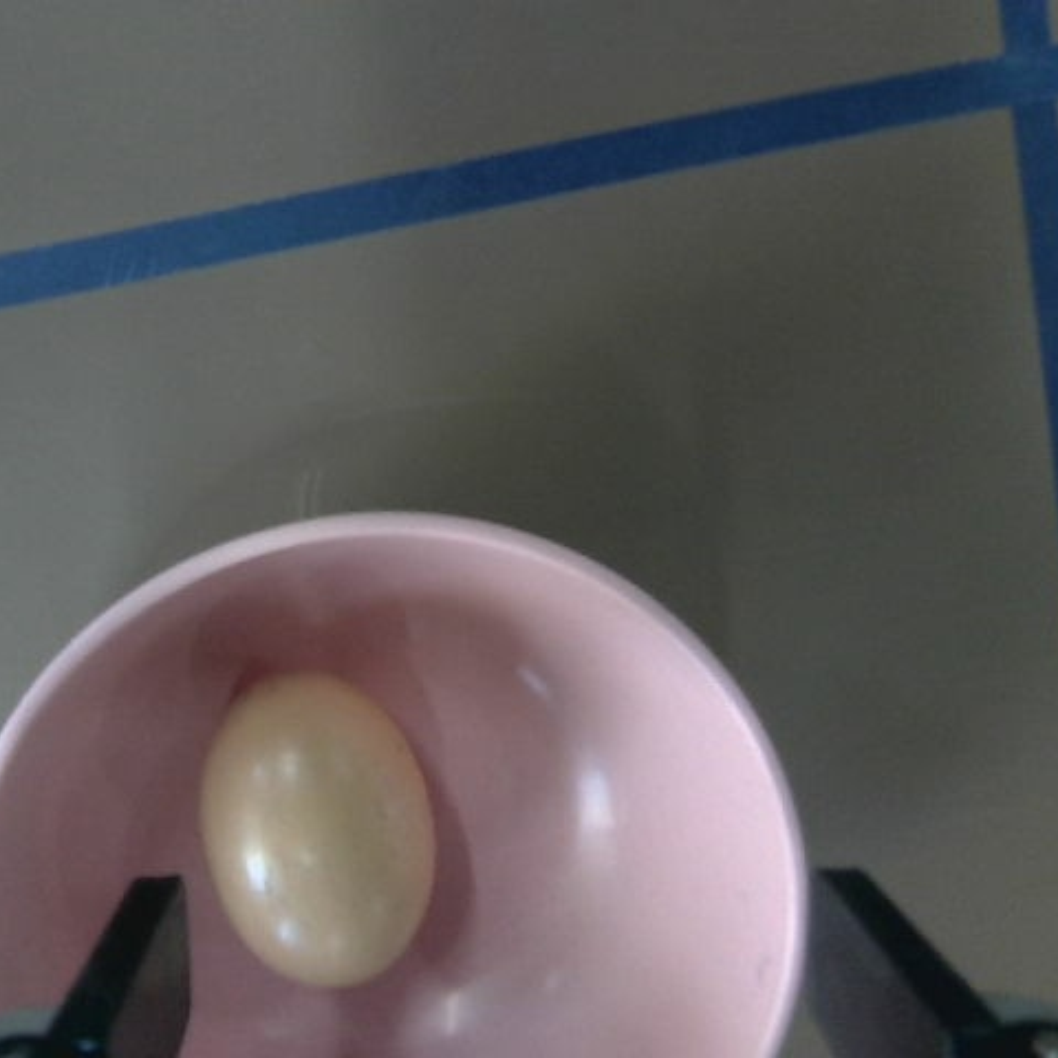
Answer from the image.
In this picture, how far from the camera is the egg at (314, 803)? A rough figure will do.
19 cm
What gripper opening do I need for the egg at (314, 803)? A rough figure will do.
4 cm
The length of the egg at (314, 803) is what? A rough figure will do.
6 cm
